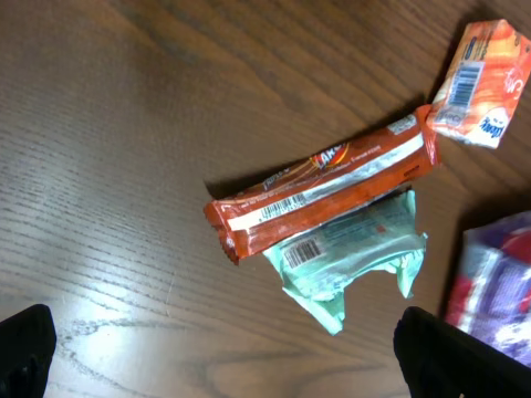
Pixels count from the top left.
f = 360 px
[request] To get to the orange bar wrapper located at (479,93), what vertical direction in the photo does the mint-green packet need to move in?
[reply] up
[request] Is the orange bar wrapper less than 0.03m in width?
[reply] No
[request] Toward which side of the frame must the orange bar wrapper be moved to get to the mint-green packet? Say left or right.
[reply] left
